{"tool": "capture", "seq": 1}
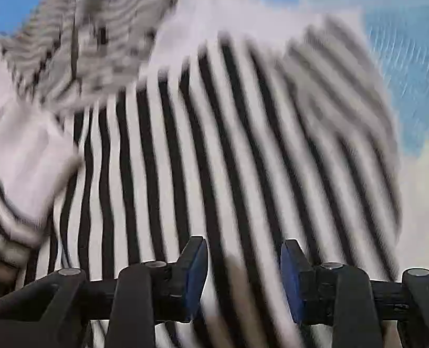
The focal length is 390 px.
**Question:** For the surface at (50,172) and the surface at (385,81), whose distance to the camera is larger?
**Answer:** surface at (50,172)

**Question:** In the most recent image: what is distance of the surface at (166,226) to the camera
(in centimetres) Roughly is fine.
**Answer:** 23

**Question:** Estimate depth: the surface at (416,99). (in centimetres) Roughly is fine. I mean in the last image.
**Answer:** 22

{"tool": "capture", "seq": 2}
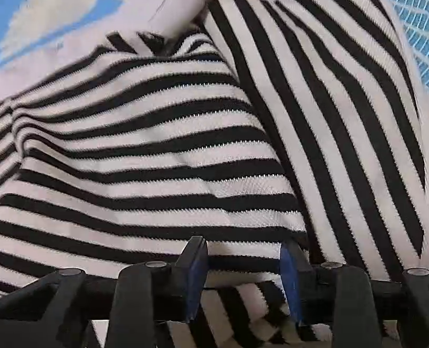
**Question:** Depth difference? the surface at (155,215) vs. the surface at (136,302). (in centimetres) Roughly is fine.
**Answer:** 10

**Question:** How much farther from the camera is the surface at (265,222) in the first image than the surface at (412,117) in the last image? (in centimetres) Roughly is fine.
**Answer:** 4

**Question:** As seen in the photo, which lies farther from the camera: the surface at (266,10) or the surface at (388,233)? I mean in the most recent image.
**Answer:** surface at (266,10)

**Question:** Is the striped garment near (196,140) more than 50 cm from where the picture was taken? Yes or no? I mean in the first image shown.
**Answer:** No

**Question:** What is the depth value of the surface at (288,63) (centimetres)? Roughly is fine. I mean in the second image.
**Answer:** 19

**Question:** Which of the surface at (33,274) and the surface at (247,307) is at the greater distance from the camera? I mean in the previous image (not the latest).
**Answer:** surface at (33,274)

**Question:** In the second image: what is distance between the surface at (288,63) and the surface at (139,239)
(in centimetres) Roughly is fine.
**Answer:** 11

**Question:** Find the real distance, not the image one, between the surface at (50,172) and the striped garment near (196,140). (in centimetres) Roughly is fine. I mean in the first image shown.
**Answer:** 11

